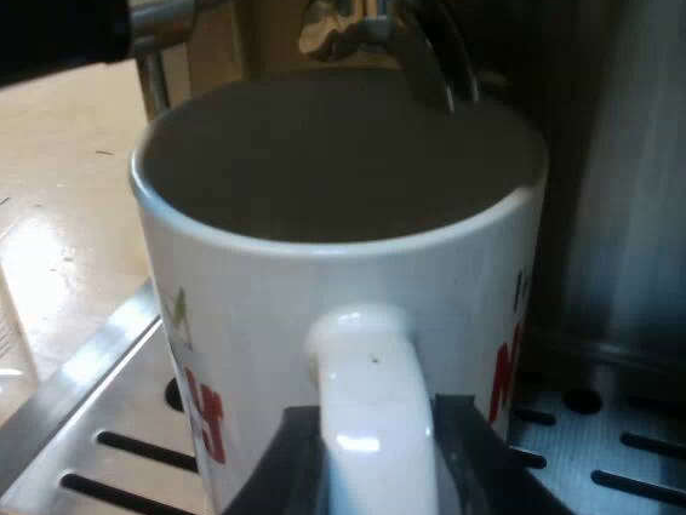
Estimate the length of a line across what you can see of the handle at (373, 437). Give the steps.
Physical span ≈ 1.4 cm
Edges: (325, 443), (431, 431)
Span in pixels = √((431 − 325)² + (443 − 431)²) = 107 px
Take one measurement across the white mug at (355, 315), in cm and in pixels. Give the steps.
Physical span ≈ 7.5 cm
Edges: (155, 284), (518, 341)
Span in pixels = √((518 − 155)² + (341 − 284)²) = 367 px
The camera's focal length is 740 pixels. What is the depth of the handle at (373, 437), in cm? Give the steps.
Depth = focal length × physical span ÷ span in pixels = 740 × 1.4 ÷ 107 = 9.7 cm
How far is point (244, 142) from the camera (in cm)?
16.6
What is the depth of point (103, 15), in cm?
10.3
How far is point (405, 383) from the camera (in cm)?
10.6
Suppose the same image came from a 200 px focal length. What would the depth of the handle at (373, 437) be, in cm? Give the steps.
Depth = focal length × physical span ÷ span in pixels = 200 × 1.4 ÷ 107 = 2.6 cm
